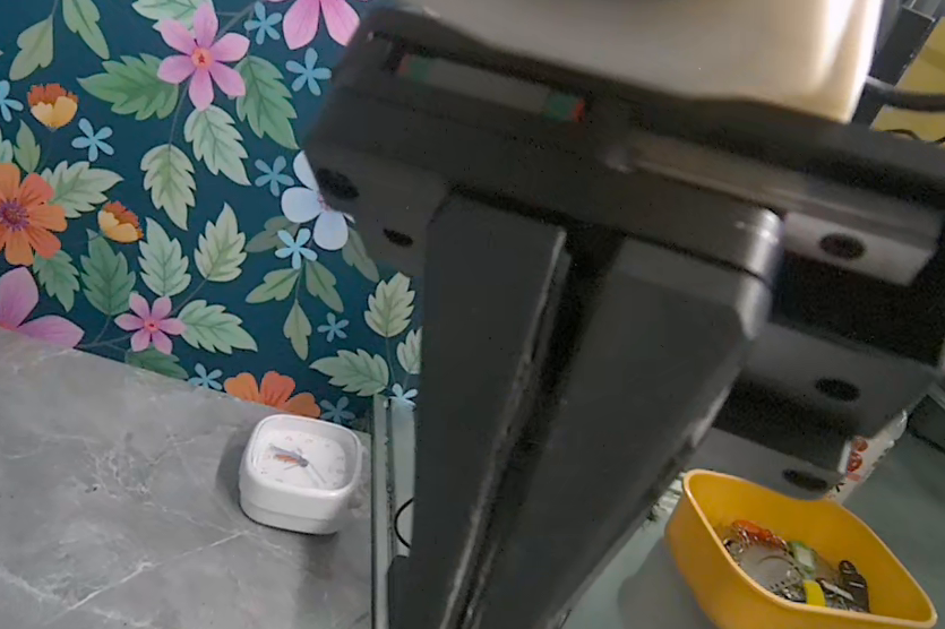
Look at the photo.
Is a left pan the correct fix for the white timer being off-centre?

Yes.

Which way should the camera pan to push the white timer out of the frame as quickly as possible: left or right?

Right.

